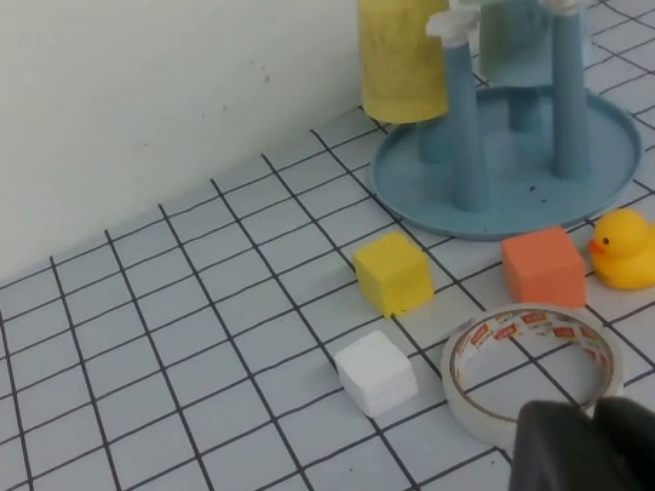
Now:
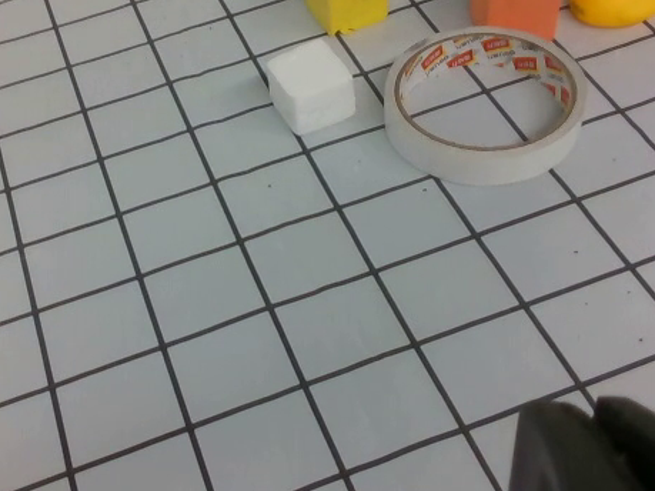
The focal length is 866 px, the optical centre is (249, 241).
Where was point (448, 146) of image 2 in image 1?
[506, 422]
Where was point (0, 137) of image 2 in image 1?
[110, 443]
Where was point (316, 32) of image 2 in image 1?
[373, 316]
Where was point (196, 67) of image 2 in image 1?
[272, 359]
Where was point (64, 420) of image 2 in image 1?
out of view
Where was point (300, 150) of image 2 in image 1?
[374, 431]
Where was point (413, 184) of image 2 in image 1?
[480, 457]
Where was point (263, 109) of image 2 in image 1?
[335, 394]
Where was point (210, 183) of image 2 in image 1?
[297, 471]
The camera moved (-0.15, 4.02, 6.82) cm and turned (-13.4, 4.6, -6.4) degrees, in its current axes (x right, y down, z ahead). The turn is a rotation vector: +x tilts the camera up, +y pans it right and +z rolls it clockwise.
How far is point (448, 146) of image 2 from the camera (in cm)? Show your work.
Match in image 1: (506, 422)
Lens distortion: small
With the camera's turn undone = (506, 422) rotated by (13.4, -4.6, 6.4) degrees = (417, 238)
Disparity in y = 238 − 146 = 92 px
Pixels from centre = 238 − 241 = -3 px
Depth = (focal length × move down − pixels from centre × move ahead) ÷ disparity = (866 × 4.02 − (-3) × 6.82) ÷ 92 = (3481.32 − (-20.46)) ÷ 92 = 3501.78 ÷ 92 = 38.1 cm
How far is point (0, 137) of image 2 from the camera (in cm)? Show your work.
Match in image 1: (110, 443)
Lens distortion: small
With the camera's turn undone = (110, 443) rotated by (13.4, -4.6, 6.4) degrees = (31, 218)
Disparity in y = 218 − 137 = 81 px
Pixels from centre = 218 − 241 = -23 px
Depth = (focal length × move down − pixels from centre × move ahead) ÷ disparity = (866 × 4.02 − (-23) × 6.82) ÷ 81 = (3481.32 − (-156.86)) ÷ 81 = 3638.18 ÷ 81 = 44.9 cm
